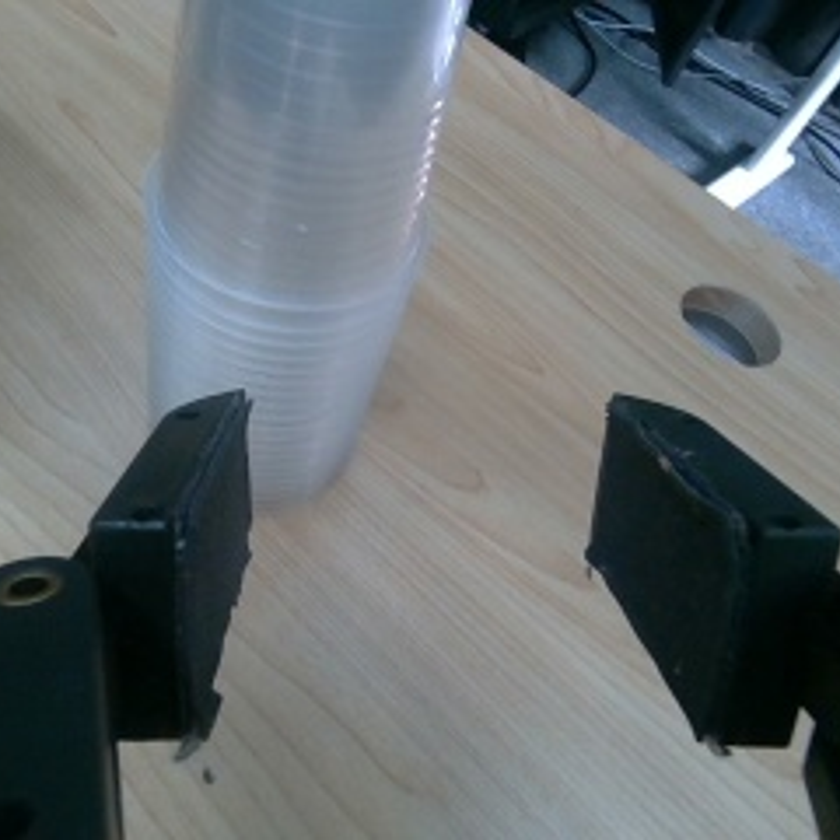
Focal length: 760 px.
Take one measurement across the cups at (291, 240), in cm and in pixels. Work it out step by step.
True size ≈ 6.5 cm
Opposite edges: (147, 215), (413, 262)
Apparent size = √((413 − 147)² + (262 − 215)²) = 270 px
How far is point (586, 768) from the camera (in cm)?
22.6
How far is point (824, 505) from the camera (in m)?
0.304
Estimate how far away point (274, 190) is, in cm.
15.4
